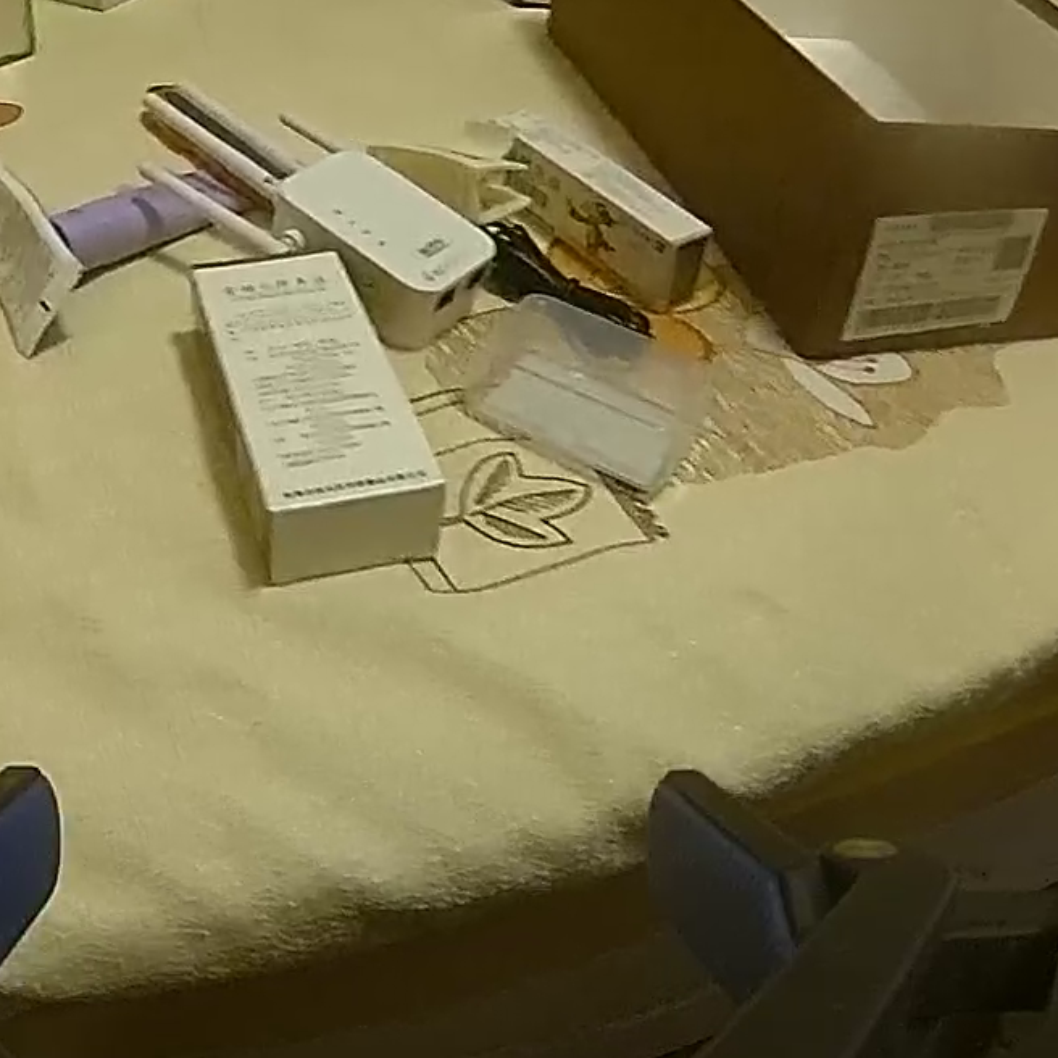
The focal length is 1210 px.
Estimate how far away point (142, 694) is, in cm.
37.1
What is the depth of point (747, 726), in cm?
37.3
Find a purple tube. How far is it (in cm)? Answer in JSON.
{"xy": [115, 226], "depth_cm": 51.9}
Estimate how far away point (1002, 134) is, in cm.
43.2
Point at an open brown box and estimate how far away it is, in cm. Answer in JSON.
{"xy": [1002, 263], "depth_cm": 48.3}
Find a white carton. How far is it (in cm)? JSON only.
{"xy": [320, 416], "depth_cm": 40.8}
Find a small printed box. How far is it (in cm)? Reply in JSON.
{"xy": [607, 223], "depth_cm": 52.5}
